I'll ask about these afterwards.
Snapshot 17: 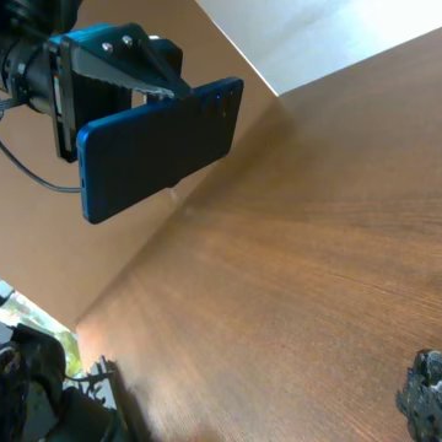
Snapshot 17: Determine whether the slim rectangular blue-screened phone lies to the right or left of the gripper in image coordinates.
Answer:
Left
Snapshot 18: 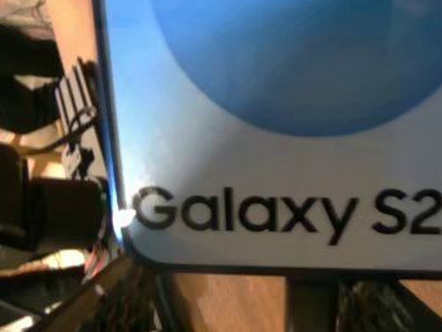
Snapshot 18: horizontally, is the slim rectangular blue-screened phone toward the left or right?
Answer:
Right
